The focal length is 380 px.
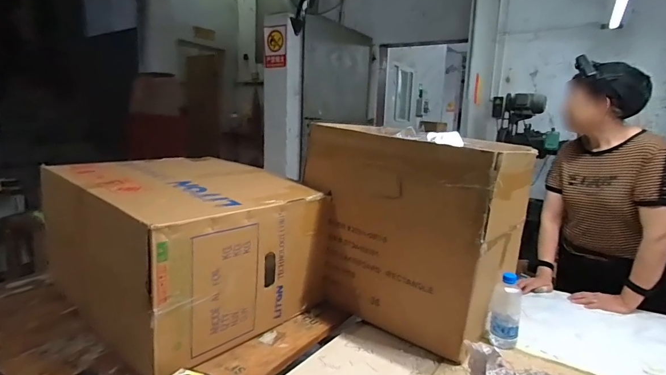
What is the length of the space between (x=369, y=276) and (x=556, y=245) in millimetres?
726

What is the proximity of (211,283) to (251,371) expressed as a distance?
0.189 m

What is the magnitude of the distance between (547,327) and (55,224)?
1278 millimetres

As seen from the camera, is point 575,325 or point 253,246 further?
point 575,325

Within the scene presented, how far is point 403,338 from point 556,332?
1.431 ft

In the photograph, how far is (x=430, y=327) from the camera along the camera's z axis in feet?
2.820

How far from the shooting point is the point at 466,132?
2.751 m

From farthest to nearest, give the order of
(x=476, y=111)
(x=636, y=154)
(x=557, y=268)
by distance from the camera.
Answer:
(x=476, y=111) > (x=557, y=268) > (x=636, y=154)

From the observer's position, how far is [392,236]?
2.934 ft

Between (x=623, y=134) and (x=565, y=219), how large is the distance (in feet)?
1.080

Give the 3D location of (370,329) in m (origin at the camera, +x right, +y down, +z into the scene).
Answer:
(0.097, 0.353, 0.952)

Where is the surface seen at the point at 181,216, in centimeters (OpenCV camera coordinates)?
(-27.7, 5.5, 73.7)

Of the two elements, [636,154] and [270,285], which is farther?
[636,154]

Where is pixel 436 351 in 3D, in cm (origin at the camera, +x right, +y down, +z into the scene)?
(23.7, 37.1, 85.7)

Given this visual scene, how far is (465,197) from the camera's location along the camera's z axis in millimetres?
759

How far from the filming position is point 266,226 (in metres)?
0.848

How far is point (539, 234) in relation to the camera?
132.0 centimetres

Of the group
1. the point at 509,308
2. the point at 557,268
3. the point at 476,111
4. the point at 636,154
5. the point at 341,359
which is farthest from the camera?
the point at 476,111

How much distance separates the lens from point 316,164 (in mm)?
1017

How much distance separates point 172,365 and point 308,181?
519 mm

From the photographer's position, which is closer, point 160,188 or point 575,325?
point 160,188

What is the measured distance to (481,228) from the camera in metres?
0.769

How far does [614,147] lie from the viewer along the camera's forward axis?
1.092 meters
